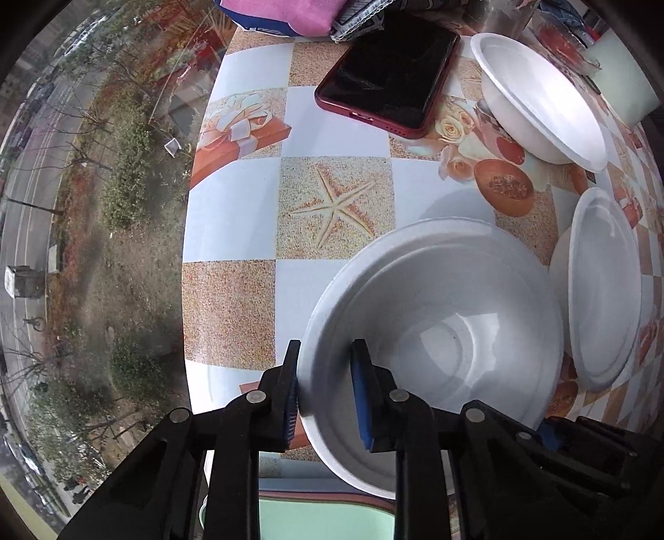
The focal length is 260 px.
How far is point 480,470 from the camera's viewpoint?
41mm

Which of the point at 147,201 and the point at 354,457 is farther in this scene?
the point at 147,201

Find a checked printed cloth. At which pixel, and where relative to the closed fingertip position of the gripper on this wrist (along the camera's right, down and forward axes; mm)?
[231, 208], offset (-53, -77, 4)

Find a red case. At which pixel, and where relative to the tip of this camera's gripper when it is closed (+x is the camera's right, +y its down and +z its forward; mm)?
(390, 70), offset (43, -174, -9)

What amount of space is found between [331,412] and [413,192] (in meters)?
0.117

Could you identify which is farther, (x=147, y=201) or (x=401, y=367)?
(x=147, y=201)

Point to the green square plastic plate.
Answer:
[323, 519]

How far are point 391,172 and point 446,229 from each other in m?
0.063

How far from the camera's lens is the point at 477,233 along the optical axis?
8.2 cm

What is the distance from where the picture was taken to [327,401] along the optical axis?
0.097 metres

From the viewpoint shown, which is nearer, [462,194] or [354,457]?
[354,457]

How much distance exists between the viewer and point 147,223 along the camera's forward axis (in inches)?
39.80

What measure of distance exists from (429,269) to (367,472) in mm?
92

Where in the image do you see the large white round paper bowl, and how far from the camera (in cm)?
[436,344], 11.9 cm

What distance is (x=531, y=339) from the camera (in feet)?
0.304

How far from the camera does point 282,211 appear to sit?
0.132 m

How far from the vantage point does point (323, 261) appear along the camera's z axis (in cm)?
13.1

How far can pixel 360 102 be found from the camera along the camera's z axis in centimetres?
12.2

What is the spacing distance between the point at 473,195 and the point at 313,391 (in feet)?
0.438

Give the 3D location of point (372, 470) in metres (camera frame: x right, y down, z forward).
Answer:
(0.020, 0.081, 0.088)

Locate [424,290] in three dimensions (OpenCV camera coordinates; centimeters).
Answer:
(4.5, 0.4, 11.0)
